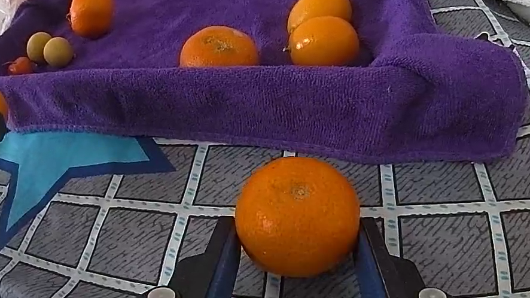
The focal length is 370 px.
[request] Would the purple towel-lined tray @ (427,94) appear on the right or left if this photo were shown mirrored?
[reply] left
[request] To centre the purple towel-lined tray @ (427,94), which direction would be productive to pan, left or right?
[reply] right
